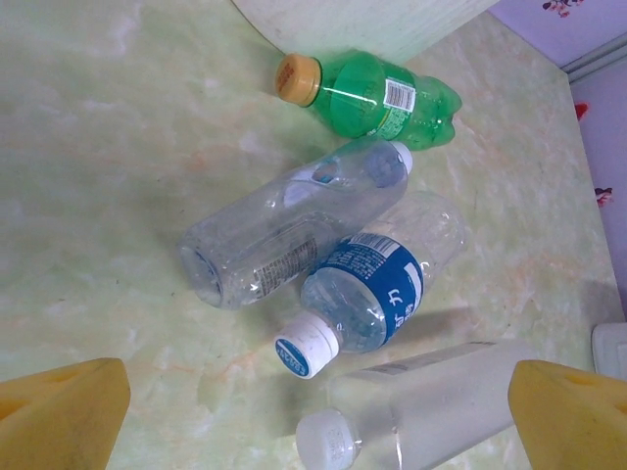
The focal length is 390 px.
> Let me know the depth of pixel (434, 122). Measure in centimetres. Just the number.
30.5
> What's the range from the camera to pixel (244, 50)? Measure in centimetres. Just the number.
27.6
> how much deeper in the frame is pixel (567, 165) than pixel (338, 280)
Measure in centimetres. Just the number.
37.1
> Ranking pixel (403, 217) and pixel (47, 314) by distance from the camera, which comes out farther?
pixel (403, 217)
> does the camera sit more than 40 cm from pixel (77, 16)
no
